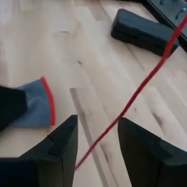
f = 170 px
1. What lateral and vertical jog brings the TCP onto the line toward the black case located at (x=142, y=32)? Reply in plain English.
Depth aside, aligning with the black case located at (x=142, y=32) needs a move of 4.8 inches to the right and 2.1 inches up.
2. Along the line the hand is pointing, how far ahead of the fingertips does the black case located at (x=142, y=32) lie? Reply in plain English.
The forward distance from the fingertips along the gripper's axis to the black case located at (x=142, y=32) is 12.2 inches.
